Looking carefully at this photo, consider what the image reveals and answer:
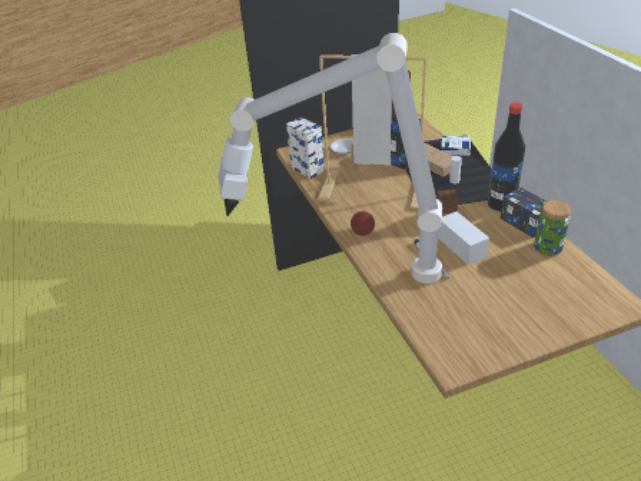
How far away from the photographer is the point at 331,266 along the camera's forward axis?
2638 mm

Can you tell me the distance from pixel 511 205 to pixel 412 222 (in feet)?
0.849

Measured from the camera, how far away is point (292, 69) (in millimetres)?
2128

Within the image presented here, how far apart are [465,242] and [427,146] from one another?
1.680 feet

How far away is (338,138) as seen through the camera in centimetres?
211.5

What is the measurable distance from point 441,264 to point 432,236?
0.110m

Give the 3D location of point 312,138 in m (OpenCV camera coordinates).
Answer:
(-0.023, -0.305, 1.854)

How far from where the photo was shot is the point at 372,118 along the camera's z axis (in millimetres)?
1698

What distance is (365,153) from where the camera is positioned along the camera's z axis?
5.802 ft

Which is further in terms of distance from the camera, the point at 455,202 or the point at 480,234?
the point at 455,202

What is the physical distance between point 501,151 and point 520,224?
19.8cm

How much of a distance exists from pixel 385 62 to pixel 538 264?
68.2cm

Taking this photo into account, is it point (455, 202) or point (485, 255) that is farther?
point (455, 202)

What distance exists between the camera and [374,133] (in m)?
1.727

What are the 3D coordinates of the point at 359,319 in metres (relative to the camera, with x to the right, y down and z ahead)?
(0.150, 0.304, 2.391)

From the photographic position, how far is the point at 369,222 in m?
1.656

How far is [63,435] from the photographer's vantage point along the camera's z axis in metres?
2.052

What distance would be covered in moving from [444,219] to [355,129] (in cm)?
35.2

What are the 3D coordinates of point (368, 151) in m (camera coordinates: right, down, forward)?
(0.135, -0.252, 1.762)

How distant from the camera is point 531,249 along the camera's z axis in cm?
161.2
